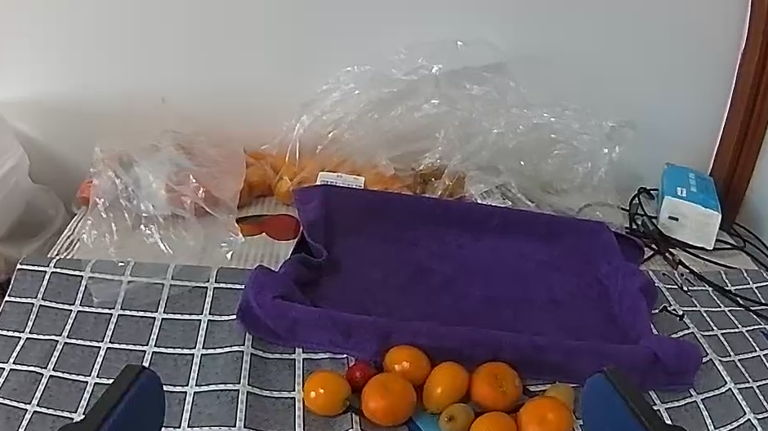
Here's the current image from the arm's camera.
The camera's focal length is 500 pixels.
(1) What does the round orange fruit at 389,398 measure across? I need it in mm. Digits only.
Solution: 40
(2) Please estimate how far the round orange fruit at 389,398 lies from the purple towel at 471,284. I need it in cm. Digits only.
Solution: 18
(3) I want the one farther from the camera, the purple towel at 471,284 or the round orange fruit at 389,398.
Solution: purple towel
